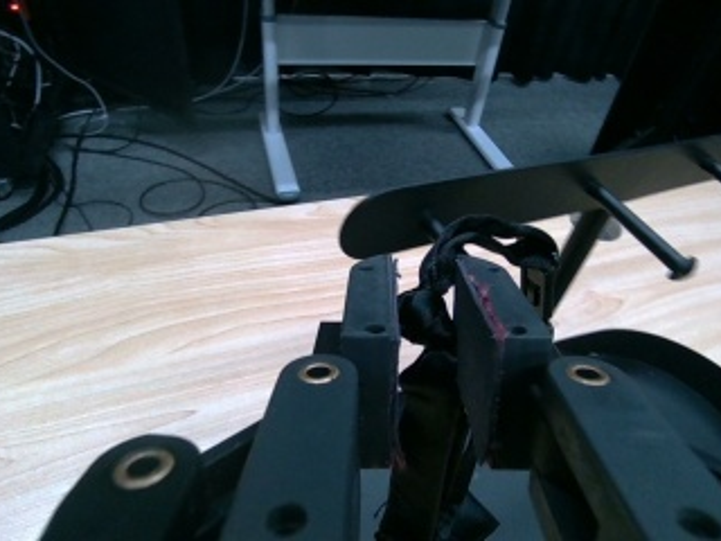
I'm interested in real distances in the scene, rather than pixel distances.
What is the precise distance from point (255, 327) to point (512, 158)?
1.588 m

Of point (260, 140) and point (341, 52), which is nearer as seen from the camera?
point (341, 52)

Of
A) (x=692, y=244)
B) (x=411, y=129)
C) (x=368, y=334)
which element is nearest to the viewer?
(x=368, y=334)

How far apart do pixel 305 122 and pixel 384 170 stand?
0.370 m

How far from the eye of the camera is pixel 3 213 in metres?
1.316

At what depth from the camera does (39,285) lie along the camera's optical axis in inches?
13.55

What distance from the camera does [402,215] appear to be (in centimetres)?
11.9

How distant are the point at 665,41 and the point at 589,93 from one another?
3.436ft

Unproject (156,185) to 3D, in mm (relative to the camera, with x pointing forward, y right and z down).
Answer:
(1423, -585, -243)

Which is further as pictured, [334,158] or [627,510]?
[334,158]

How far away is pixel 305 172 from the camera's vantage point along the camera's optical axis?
1535 mm

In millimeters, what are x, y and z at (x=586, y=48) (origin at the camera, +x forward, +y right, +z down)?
(2159, 1021, -1001)

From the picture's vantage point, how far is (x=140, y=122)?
1639mm

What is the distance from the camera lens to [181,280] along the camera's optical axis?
0.359 metres

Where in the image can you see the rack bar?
(530, 192)

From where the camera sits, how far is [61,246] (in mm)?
372

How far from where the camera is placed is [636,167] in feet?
0.541

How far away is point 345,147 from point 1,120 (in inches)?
37.29
